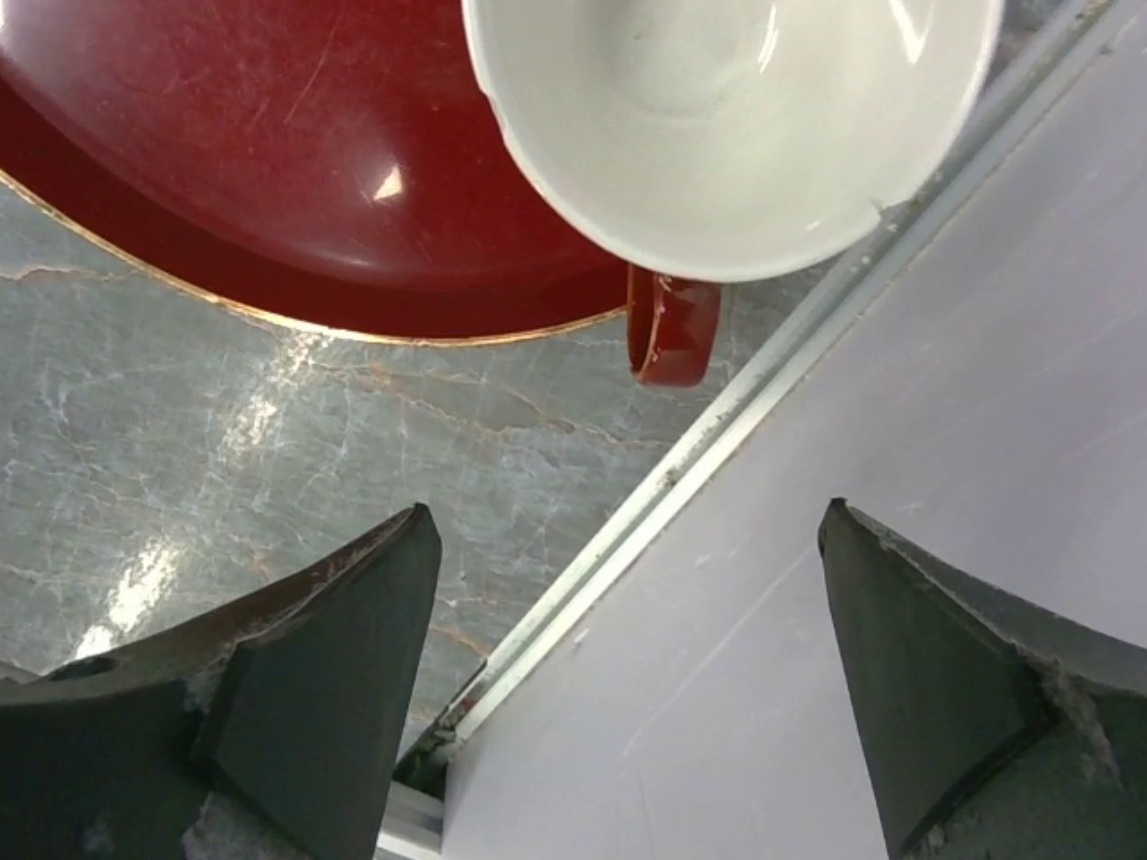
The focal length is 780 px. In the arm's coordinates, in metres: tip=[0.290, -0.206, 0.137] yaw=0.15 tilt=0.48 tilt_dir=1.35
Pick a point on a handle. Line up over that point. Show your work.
Handle: at (674, 305)
Where the gripper would land: (561, 322)
Gap right in the picture ≈ 0.021 m
Gap up in the picture ≈ 0.027 m
Picture right, in the arm's axes = (cos(yaw), sin(yaw)) = (cos(0.15), sin(0.15)) = (0.989, 0.149)
Picture up, in the arm's axes = (-sin(yaw), cos(yaw)) = (-0.149, 0.989)
Move = gap right × picture right + gap up × picture up = 0.021 × (0.989, 0.149) + 0.027 × (-0.149, 0.989) = (0.017, 0.030) m
Target = tip + move = (0.290, -0.206) + (0.017, 0.030) = (0.307, -0.176) m
Length of the move = √(0.017² + 0.030²) = 0.034 m
Lined up already (within 0.02 m)? 0.034 ≥ 0.02, so no
